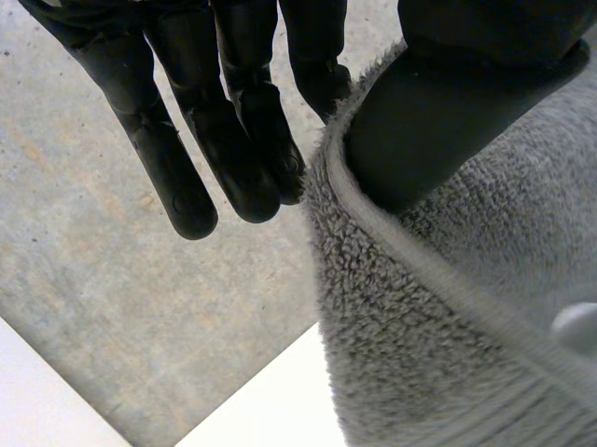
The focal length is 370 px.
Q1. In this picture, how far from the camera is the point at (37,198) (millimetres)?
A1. ~643 mm

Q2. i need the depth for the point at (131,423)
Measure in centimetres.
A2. ~70.2 cm

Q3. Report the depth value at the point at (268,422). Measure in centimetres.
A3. ~59.7 cm

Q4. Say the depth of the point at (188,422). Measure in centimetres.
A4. ~72.7 cm

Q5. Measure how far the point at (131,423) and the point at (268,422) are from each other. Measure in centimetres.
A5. ~29.9 cm

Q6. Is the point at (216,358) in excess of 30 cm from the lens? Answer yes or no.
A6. yes

